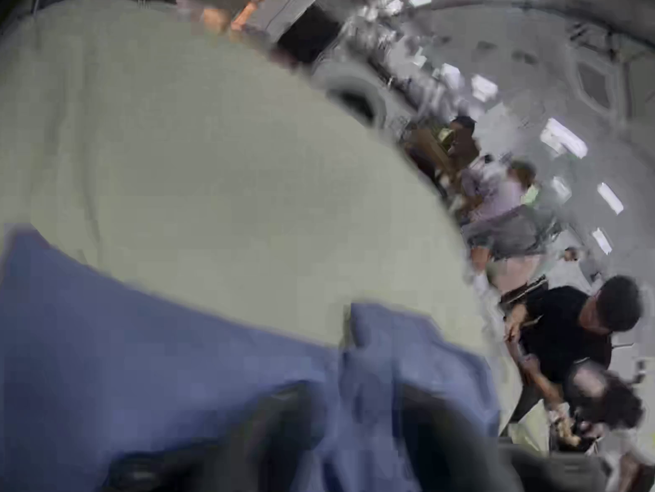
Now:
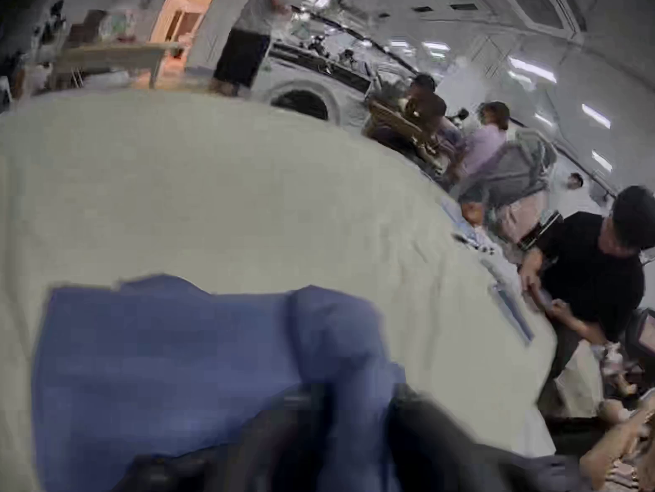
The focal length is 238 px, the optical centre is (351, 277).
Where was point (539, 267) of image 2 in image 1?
[522, 322]
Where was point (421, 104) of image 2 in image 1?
[459, 141]
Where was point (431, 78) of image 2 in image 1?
[472, 120]
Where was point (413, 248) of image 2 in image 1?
[438, 278]
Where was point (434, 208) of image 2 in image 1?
[451, 245]
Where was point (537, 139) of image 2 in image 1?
[552, 209]
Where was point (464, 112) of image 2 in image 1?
[490, 156]
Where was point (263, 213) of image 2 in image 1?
[349, 214]
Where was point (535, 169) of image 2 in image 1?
[541, 234]
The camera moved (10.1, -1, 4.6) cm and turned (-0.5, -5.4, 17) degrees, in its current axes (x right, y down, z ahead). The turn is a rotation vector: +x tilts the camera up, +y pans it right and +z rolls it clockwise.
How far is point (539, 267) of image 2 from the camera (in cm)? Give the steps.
In image 1: (522, 322)
Lens distortion: too large to triangulate
Depth ≈ 72.6 cm
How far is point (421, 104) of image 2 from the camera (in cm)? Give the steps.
In image 1: (459, 141)
Lens distortion: too large to triangulate
Depth ≈ 116.9 cm
